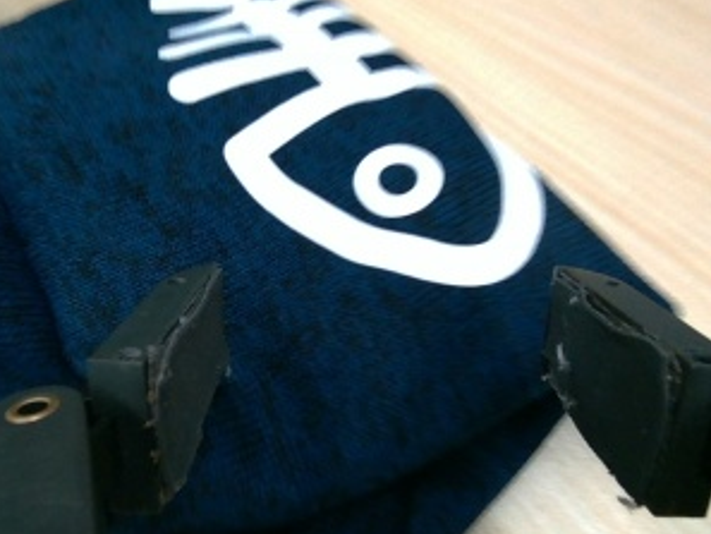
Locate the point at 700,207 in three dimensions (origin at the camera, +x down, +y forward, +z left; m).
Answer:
(-0.021, 0.184, -0.120)

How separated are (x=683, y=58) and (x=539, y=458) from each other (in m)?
0.19

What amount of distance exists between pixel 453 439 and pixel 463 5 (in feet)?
0.65

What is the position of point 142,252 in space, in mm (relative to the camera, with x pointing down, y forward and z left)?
(-4, 150, 62)

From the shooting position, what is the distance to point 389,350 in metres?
0.14

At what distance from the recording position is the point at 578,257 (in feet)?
0.56

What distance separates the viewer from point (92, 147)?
17.0 cm

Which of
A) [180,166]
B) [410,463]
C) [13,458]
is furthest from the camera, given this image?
[180,166]

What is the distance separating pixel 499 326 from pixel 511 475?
0.133 ft

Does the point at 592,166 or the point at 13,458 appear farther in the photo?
the point at 592,166

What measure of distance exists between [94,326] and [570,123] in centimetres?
18.0

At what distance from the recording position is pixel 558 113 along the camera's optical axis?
205 millimetres

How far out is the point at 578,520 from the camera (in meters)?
0.14

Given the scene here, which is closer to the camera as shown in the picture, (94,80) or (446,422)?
(446,422)

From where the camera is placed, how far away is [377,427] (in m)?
0.12

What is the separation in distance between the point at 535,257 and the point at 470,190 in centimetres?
3.1

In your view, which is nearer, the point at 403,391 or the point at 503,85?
the point at 403,391

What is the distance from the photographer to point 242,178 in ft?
0.56

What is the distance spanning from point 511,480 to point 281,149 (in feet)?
0.41

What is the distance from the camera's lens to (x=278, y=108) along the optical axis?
0.19 metres

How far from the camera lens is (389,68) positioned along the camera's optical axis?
8.09 inches

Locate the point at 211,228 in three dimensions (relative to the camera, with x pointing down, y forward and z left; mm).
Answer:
(-12, 160, 45)

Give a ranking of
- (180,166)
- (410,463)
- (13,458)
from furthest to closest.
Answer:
(180,166) > (410,463) > (13,458)
